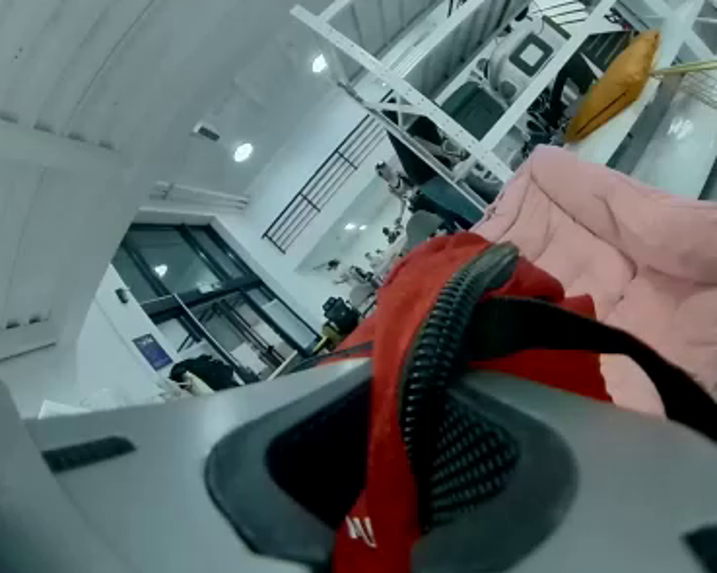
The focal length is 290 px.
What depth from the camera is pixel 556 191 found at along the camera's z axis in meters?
0.735

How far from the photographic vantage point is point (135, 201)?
6.385ft

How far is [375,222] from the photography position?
18.104 feet

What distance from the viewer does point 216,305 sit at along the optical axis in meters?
4.654

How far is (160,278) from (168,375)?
1.782m

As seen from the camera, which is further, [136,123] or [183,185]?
[183,185]

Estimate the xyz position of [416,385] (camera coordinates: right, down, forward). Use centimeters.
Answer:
(1.7, 3.0, 8.8)

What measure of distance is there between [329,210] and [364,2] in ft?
15.969

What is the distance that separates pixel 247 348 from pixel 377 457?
480.1 cm

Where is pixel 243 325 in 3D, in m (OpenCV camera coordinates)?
(-1.830, 0.654, 4.740)

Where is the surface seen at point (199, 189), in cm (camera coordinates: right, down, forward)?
(-317.0, -175.8, 528.9)

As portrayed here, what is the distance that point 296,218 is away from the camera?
5882mm

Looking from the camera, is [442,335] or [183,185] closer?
[442,335]

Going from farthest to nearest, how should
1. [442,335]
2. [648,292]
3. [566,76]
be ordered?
[566,76] → [648,292] → [442,335]

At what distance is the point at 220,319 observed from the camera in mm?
4540

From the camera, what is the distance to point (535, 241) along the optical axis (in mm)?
816

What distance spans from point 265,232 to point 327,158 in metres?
2.015

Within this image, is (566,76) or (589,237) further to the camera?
(566,76)

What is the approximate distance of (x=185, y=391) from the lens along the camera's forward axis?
106.74 inches

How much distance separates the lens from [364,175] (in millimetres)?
5491

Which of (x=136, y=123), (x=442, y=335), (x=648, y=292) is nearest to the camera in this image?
(x=442, y=335)

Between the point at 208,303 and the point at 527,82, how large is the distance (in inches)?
191.22

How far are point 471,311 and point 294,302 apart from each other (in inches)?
239.56
